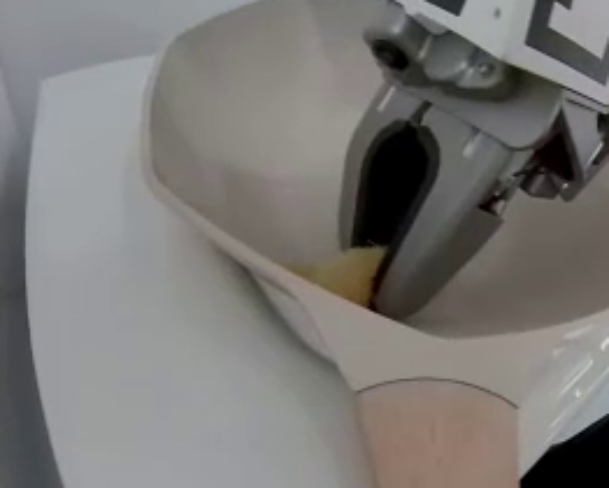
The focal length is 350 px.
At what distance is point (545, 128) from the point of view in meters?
0.100

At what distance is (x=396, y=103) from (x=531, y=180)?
7.5 centimetres

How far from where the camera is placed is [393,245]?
152 mm

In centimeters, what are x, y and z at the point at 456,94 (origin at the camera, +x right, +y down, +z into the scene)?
(5.2, -6.0, 12.6)

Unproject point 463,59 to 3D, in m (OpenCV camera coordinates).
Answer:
(0.049, -0.068, 0.114)

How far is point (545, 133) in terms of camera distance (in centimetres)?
10.1

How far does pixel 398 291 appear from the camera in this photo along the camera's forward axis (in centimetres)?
15.0

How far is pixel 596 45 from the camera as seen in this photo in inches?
3.40

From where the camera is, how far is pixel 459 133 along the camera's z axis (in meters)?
0.129

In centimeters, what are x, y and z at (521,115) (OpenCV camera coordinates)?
(6.8, -4.9, 10.6)

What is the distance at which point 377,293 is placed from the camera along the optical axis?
0.158 m

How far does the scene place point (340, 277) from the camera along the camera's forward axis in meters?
0.160

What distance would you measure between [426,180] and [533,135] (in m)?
0.047

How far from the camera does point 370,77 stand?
11.60 inches
